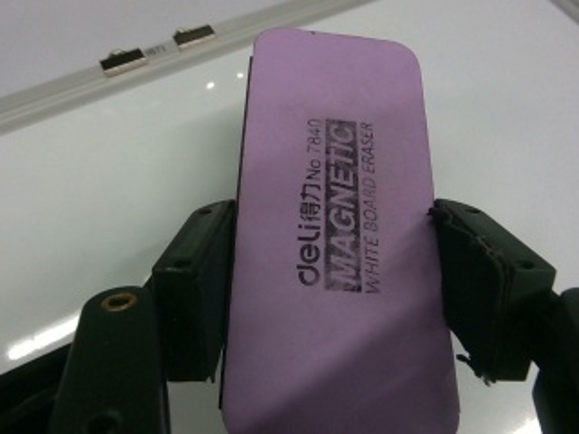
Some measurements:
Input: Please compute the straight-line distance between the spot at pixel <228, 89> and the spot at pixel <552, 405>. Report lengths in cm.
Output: 15.8 cm
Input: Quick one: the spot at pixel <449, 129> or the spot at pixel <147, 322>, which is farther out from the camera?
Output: the spot at pixel <449, 129>
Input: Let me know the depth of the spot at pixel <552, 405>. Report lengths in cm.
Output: 6.2 cm
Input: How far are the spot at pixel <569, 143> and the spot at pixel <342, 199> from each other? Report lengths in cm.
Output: 14.5 cm
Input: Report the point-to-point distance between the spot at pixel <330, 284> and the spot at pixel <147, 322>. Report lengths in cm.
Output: 3.7 cm
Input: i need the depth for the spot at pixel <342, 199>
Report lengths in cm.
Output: 9.0 cm
